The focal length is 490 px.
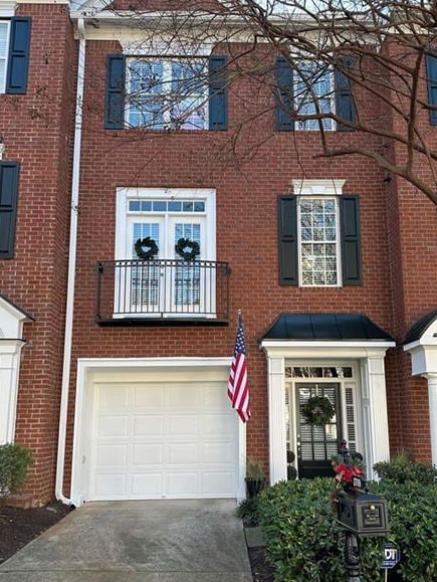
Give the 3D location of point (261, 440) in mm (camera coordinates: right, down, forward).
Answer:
(755, 2610, 8333)

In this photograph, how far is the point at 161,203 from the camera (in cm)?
937

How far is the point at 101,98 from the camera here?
9564 millimetres

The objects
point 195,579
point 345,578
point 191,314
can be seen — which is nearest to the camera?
point 345,578

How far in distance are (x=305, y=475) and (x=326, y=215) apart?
4.86m

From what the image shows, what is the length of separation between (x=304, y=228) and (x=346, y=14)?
13.4ft

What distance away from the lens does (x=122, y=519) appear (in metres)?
7.35

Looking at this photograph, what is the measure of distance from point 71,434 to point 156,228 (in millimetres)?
4013

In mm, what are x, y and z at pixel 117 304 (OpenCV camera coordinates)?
(-1789, 239, 8676)

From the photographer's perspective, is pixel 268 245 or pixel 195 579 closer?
pixel 195 579

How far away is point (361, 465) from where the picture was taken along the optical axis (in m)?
3.84

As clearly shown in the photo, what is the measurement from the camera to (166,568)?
5.29m

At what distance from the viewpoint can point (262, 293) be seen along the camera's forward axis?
8.92 m

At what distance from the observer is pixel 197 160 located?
942 cm

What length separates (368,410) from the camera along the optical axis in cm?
829

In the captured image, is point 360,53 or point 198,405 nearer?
point 360,53

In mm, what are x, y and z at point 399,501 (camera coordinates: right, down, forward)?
(1742, 2022, 4532)

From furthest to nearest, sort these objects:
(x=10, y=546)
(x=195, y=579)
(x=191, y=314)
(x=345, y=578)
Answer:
(x=191, y=314) > (x=10, y=546) > (x=195, y=579) > (x=345, y=578)

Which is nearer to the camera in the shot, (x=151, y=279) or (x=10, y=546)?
(x=10, y=546)

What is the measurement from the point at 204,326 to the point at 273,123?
4143 millimetres

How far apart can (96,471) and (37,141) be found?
5.96m

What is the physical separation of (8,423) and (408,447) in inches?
257

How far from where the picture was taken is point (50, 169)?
8.70 m
